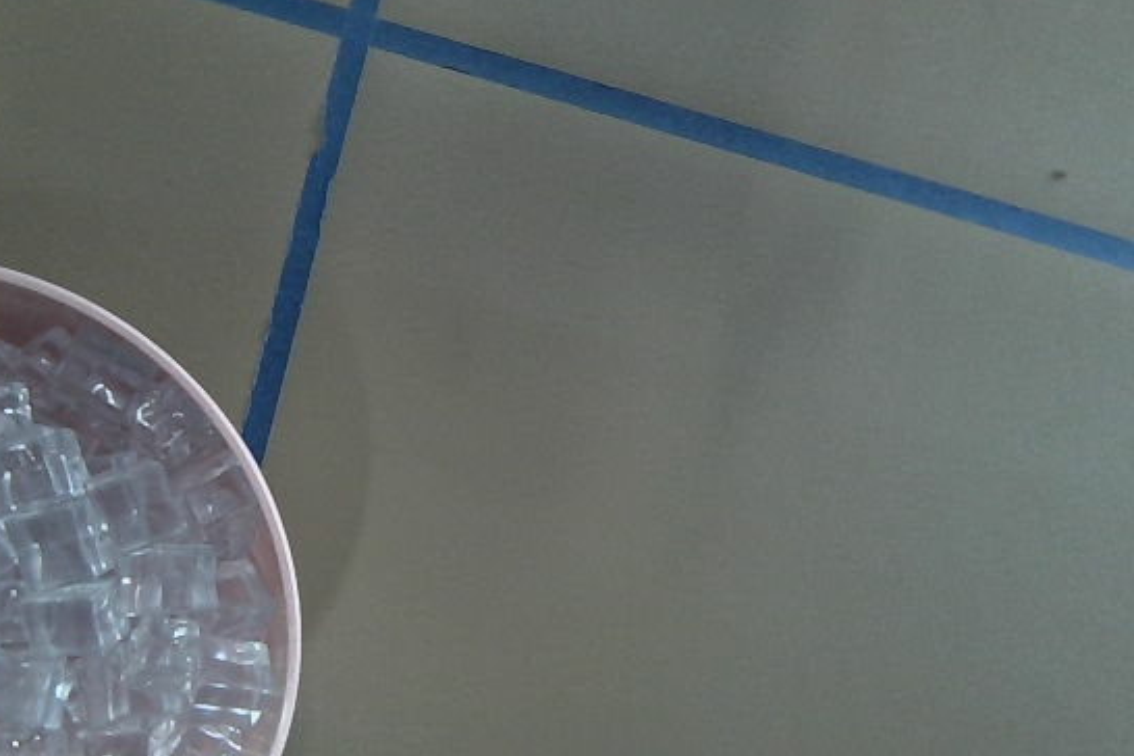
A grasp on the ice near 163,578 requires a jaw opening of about 2 cm.
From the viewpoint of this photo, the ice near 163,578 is 30 cm away.
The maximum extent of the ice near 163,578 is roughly 3 cm.
